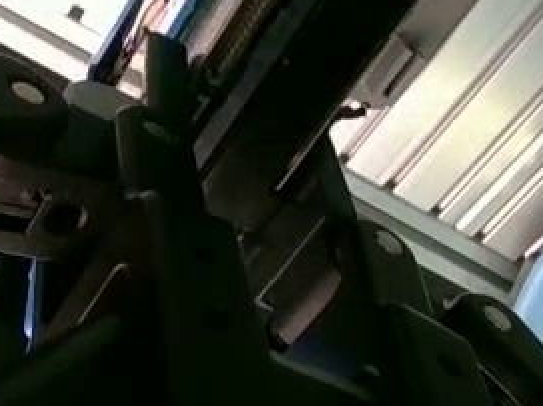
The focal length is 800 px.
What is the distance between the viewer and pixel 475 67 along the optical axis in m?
0.510

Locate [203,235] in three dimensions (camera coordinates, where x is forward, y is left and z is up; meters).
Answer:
(0.098, 0.009, -0.004)

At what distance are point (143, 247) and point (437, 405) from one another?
3.7cm

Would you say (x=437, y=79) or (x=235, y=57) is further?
(x=437, y=79)

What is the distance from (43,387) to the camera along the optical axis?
2.88 inches

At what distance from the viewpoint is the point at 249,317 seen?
8.8 cm

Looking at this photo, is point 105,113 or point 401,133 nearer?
point 105,113

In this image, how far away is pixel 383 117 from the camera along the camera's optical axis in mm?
524

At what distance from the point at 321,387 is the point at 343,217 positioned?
44mm

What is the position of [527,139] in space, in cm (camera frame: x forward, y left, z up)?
(54.2, -16.5, 4.2)

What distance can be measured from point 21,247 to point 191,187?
0.082 feet

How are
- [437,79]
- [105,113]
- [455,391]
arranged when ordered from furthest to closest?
[437,79], [105,113], [455,391]

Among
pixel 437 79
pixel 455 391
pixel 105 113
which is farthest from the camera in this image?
pixel 437 79

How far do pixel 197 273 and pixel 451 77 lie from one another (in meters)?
0.447

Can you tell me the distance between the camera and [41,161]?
0.342 ft

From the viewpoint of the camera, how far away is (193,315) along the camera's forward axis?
8.4cm

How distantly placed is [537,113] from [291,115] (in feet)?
1.408

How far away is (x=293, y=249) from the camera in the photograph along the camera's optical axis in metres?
0.135

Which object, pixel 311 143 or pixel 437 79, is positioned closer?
pixel 311 143

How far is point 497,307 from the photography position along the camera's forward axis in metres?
0.132

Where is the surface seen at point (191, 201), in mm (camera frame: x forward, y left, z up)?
(103, 11, 0)

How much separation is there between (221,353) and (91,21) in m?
0.424

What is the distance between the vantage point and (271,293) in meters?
0.137
